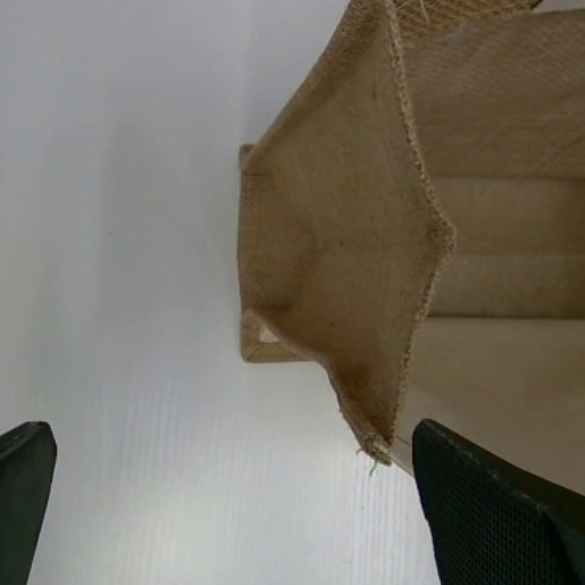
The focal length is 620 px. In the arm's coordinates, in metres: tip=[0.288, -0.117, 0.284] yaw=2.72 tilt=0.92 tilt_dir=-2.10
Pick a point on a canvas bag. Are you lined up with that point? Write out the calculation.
Canvas bag: at (481, 197)
Going straight down, the gripper lands at: (179, 403)
Gap right in the picture ~ 0.213 m
Gap up in the picture ~ 0.144 m
Picture right, in the arm's axes = (cos(yaw), sin(yaw)) = (cos(2.72), sin(2.72)) = (-0.912, 0.409)
Picture up, in the arm's axes = (-sin(yaw), cos(yaw)) = (-0.409, -0.912)
Move = gap right * picture right + gap up * picture up = 0.213 * (-0.912, 0.409) + 0.144 * (-0.409, -0.912) = (-0.253, -0.044) m
Goal = tip + move = (0.288, -0.117) + (-0.253, -0.044) = (0.035, -0.161) m
Distance to move = sqrt((-0.253)**2 + (-0.044)**2) = 0.257 m
Lined up (within 0.02 m)? 0.257 >= 0.02, so no
